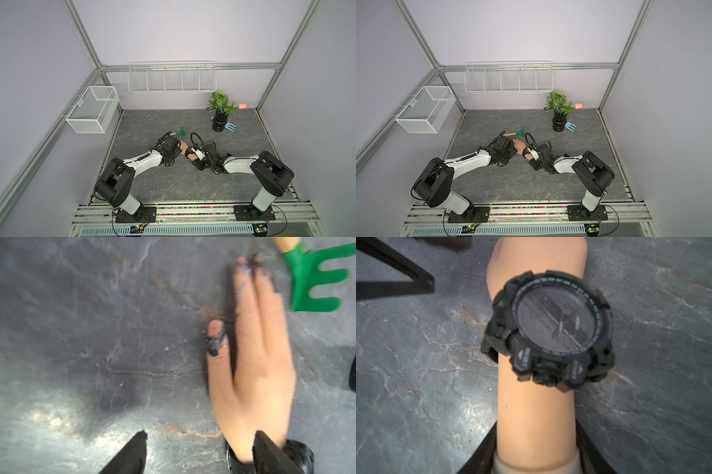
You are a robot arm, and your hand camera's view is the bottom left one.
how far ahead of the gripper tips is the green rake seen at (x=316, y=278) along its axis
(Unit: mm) Approximately 124 millimeters
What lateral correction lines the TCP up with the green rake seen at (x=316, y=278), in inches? Right 5.2 inches
